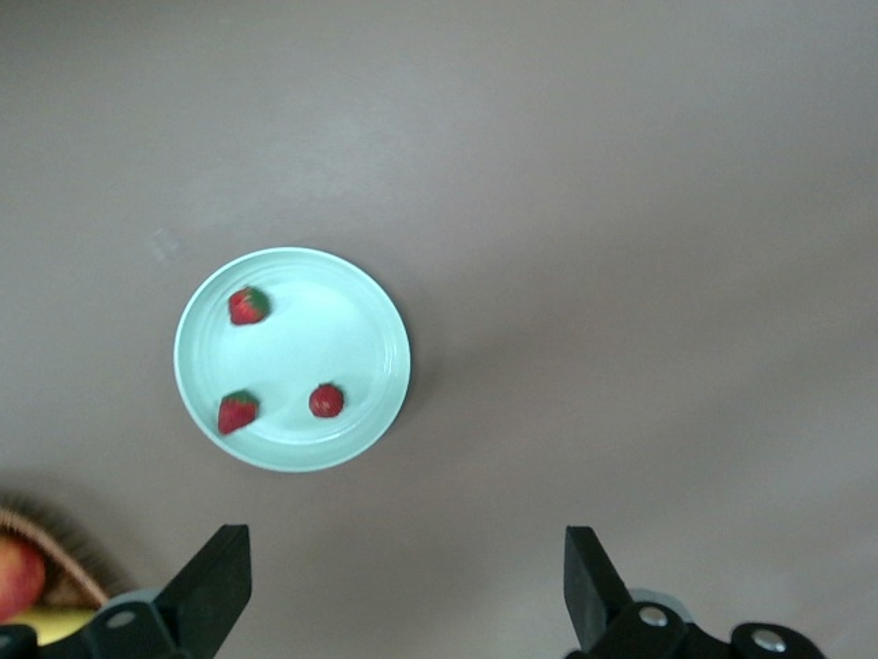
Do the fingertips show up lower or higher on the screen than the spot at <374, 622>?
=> Higher
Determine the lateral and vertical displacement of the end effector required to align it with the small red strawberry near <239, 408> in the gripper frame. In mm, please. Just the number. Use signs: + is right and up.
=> -167, -27
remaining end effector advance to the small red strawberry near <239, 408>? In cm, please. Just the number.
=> 29.4
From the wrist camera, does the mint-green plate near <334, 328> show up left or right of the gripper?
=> left
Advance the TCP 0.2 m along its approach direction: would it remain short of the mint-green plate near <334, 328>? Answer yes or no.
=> Yes
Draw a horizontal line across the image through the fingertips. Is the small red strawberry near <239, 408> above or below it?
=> Above
